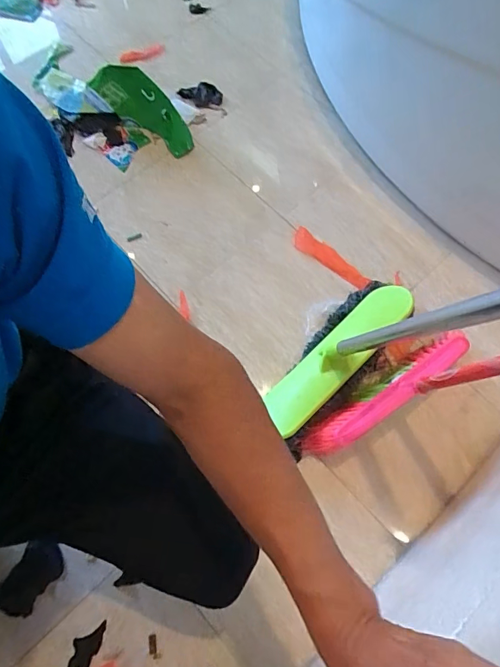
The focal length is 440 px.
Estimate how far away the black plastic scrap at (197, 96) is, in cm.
95.5
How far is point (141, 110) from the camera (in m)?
0.866
